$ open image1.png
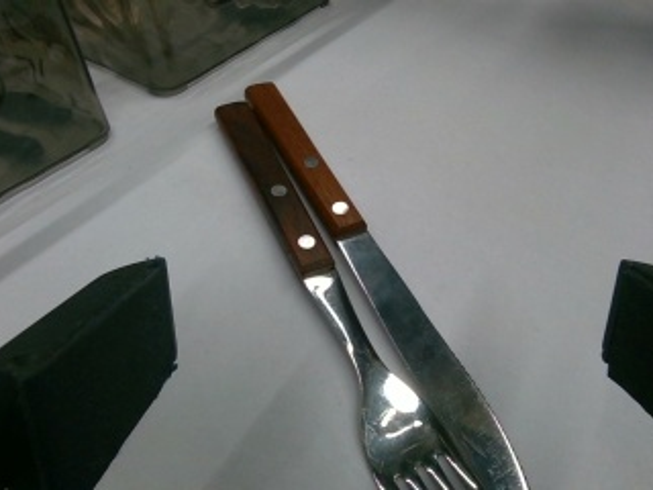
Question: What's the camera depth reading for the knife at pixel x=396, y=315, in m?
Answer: around 0.141 m

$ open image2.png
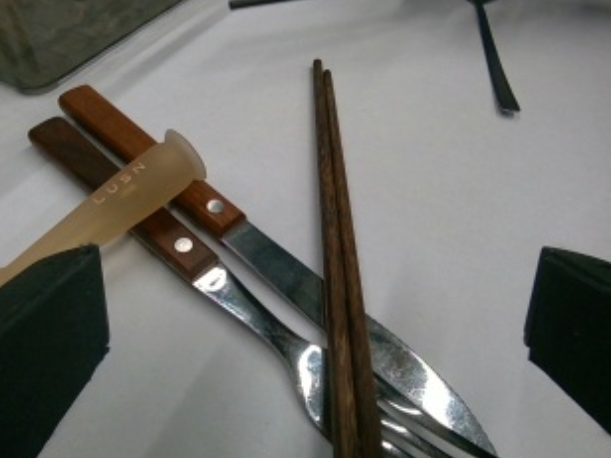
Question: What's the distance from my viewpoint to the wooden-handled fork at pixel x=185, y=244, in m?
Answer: around 0.140 m

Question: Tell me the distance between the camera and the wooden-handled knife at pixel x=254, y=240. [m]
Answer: around 0.151 m

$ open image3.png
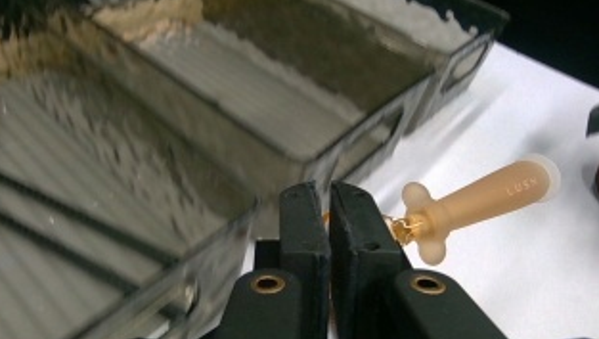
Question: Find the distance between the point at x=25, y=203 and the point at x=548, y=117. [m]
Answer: around 0.465 m

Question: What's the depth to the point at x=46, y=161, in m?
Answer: around 0.248 m

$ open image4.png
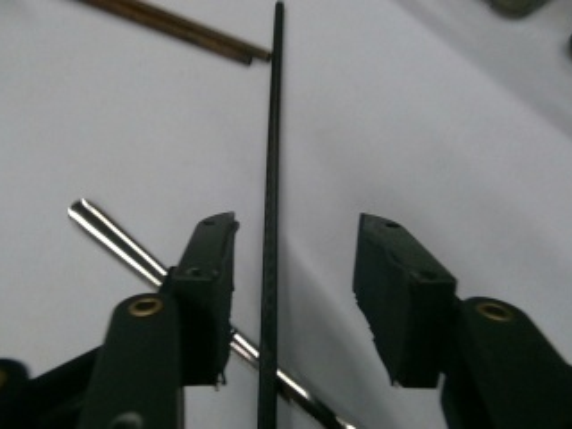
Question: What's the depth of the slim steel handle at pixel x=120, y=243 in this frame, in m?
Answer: around 0.139 m

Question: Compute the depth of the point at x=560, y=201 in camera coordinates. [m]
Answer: around 0.146 m

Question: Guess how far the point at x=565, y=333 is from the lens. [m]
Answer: around 0.128 m

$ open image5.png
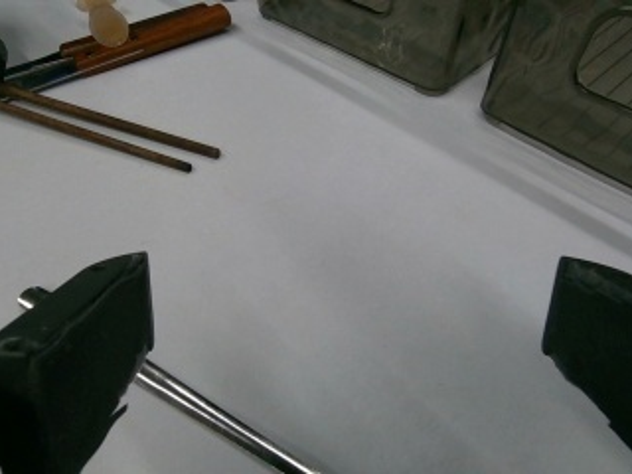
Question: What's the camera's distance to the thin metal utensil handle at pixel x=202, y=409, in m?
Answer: around 0.130 m

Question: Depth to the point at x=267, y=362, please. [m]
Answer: around 0.139 m

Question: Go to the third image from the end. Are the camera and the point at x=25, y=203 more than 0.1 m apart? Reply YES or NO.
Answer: YES

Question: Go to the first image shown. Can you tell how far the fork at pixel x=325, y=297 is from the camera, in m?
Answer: around 0.144 m

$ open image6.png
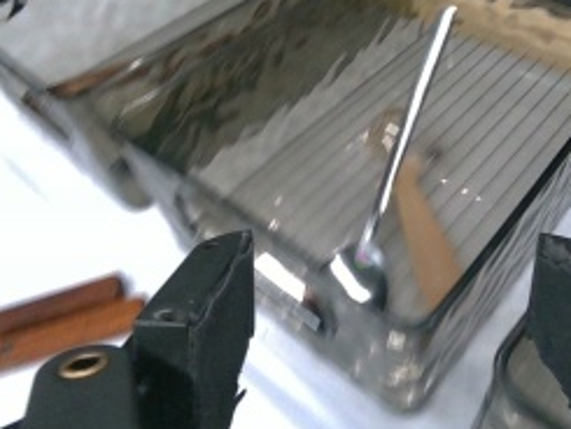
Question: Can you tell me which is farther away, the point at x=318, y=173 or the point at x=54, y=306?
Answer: the point at x=318, y=173

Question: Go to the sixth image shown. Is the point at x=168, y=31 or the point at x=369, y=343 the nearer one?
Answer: the point at x=369, y=343

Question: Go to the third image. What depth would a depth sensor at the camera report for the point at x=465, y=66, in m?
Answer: around 0.370 m

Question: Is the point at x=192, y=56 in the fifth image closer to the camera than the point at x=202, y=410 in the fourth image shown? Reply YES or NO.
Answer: NO

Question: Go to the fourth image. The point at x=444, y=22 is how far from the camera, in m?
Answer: around 0.182 m

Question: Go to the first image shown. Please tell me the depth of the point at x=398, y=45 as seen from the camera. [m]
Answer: around 0.264 m

